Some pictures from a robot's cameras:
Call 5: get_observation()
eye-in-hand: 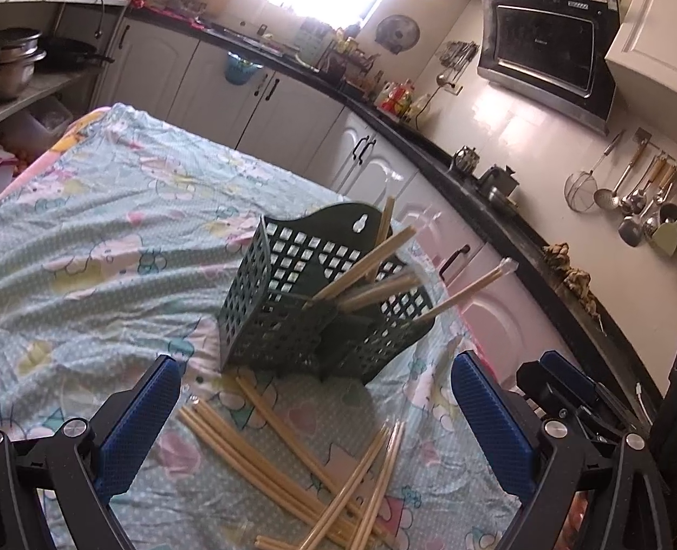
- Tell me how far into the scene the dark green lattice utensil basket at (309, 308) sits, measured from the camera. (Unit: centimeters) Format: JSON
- {"result_cm": 25.0}
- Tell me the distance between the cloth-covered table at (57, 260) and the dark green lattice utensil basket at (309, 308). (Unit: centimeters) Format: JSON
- {"result_cm": 24.1}
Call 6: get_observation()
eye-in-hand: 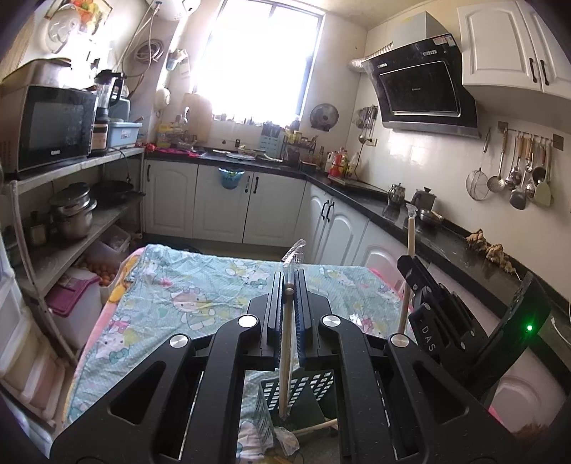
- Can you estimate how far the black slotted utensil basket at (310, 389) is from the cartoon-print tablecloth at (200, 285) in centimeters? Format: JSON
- {"result_cm": 35.9}
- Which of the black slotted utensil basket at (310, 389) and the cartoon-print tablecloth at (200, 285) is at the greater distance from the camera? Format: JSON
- {"result": "cartoon-print tablecloth"}
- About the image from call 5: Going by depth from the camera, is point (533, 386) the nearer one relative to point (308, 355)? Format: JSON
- {"result": true}
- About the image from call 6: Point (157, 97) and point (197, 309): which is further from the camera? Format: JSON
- {"result": "point (157, 97)"}
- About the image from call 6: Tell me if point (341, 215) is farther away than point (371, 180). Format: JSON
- {"result": false}
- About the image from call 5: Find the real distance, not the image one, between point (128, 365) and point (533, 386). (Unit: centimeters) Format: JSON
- {"result_cm": 27.6}
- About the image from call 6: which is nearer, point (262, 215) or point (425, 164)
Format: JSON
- {"result": "point (425, 164)"}
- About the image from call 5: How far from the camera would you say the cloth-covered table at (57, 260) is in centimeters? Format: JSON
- {"result_cm": 22.9}
